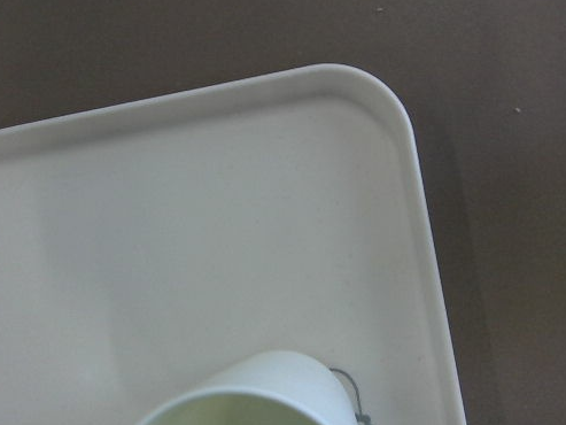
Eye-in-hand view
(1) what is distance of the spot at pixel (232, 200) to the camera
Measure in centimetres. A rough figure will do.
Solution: 24 centimetres
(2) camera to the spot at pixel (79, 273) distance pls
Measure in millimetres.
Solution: 255 millimetres
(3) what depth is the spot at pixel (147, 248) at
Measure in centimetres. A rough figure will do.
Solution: 25 centimetres
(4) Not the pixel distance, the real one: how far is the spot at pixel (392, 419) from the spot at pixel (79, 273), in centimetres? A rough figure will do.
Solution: 16 centimetres
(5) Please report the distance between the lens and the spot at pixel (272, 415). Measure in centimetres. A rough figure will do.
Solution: 23 centimetres
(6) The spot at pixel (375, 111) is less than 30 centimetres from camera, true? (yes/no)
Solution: yes
